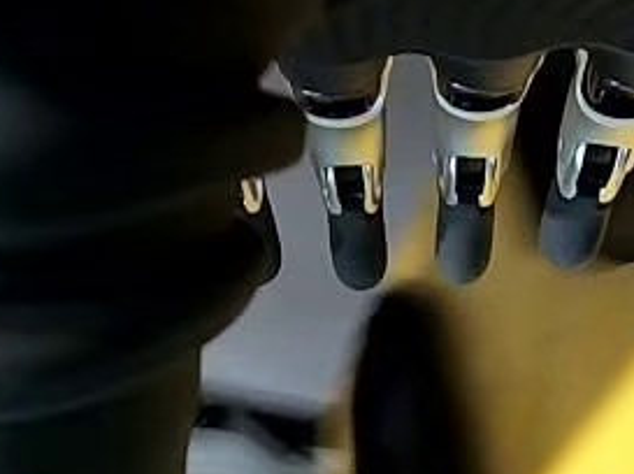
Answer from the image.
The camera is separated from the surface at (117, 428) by six centimetres.
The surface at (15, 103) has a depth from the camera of five centimetres.
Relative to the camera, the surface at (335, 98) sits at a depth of fifteen centimetres.
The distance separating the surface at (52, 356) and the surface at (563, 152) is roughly twelve centimetres.
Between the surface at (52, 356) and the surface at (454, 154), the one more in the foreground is the surface at (52, 356).
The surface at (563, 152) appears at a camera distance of fifteen centimetres.
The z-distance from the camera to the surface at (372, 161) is seventeen centimetres.
